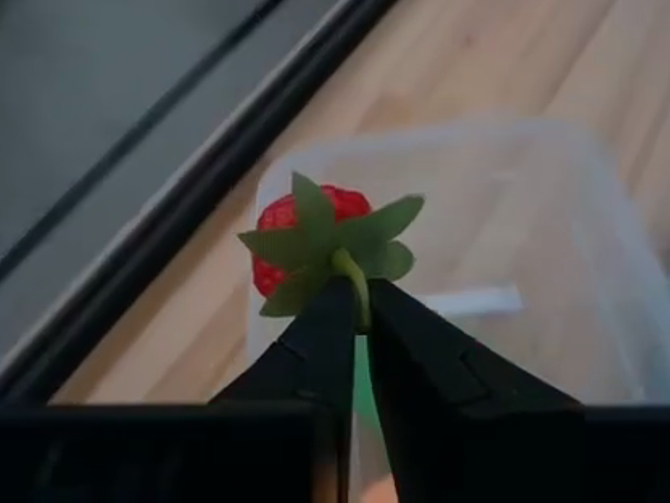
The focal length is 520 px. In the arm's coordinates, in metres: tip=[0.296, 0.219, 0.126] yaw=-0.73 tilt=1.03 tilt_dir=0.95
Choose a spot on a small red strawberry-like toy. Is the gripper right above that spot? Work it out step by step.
Small red strawberry-like toy: at (306, 237)
Spot straight below the gripper: (398, 463)
Error right in the picture: about -0.012 m
Error up in the picture: about 0.020 m
Picture right, in the arm's axes = (cos(yaw), sin(yaw)) = (cos(-0.73), sin(-0.73)) = (0.745, -0.667)
Picture up, in the arm's axes = (-sin(yaw), cos(yaw)) = (0.667, 0.745)
Move = error right * picture right + error up * picture up = -0.012 * (0.745, -0.667) + 0.020 * (0.667, 0.745) = (0.004, 0.023) m
Target = tip + move = (0.296, 0.219) + (0.004, 0.023) = (0.300, 0.242) m
Length of the move = sqrt(0.004^2 + 0.023^2) = 0.023 m
Lined up (within 0.02 m)? 0.023 >= 0.02, so no
